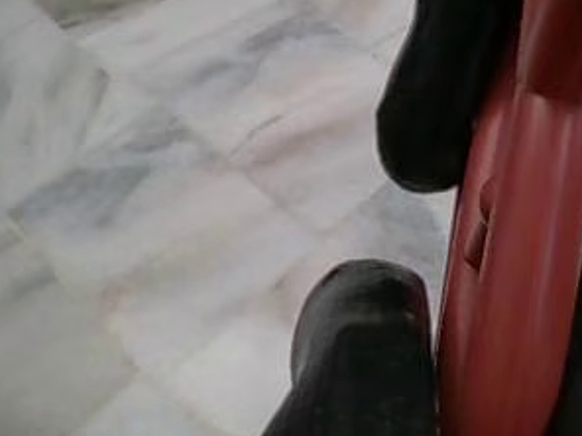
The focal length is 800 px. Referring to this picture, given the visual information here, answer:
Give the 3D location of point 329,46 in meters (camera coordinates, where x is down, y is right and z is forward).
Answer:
(-0.261, 0.061, 1.218)

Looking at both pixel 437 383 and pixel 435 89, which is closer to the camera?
pixel 437 383

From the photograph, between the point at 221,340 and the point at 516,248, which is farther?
the point at 221,340

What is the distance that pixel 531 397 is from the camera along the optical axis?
6.1cm

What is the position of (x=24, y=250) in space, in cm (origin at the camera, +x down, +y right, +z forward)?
(4.3, -34.1, 109.5)

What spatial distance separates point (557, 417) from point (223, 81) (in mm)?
1175

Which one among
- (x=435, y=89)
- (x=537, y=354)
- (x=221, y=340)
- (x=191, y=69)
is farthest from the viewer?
(x=191, y=69)

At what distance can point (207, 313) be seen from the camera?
995 millimetres

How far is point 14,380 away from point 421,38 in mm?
978

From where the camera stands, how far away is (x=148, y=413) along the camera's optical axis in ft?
3.067

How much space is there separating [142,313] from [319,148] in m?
0.322

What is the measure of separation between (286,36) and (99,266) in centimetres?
45.4

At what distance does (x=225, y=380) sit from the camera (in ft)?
3.086

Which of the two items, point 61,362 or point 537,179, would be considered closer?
point 537,179

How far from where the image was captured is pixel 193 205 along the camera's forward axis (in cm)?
108.9

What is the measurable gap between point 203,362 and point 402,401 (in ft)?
3.012

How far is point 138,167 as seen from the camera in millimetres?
1143

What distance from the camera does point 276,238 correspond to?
1.038 meters

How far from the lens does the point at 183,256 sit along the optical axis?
1.047 metres

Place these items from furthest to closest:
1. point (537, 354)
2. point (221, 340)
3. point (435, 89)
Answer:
point (221, 340), point (435, 89), point (537, 354)

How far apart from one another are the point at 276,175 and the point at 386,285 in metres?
1.019

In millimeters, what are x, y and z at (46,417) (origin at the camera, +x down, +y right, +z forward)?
(229, -276, 955)

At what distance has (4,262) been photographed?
1.090m
